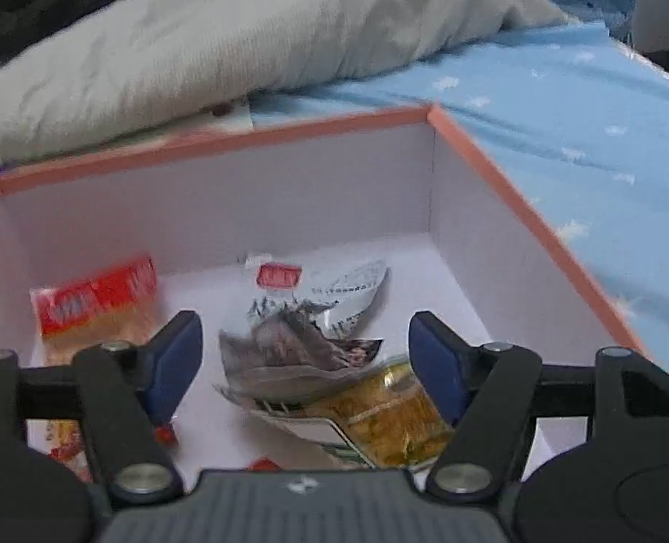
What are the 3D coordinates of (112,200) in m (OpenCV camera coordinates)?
(-0.162, -0.049, 0.371)

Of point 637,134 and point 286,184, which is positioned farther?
point 637,134

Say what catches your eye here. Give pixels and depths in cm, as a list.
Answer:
- yellow packet (385, 414): 29.0 cm

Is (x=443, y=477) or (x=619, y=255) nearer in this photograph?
(x=443, y=477)

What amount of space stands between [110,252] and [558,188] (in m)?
0.398

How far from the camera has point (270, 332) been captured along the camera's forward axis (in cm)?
32.0

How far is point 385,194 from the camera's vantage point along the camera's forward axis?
418 millimetres

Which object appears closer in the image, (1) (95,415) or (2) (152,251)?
(1) (95,415)

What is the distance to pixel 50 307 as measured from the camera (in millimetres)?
352

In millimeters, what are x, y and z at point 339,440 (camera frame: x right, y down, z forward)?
(3, 80, 248)

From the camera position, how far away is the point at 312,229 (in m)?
0.425

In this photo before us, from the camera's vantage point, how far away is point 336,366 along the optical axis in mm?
311

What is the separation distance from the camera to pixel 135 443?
0.217 feet

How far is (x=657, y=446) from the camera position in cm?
6.1

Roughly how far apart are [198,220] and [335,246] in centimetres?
11.2

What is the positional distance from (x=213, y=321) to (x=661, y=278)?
352mm

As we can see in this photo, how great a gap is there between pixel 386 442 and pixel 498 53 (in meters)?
0.621

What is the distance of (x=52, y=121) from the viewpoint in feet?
1.734
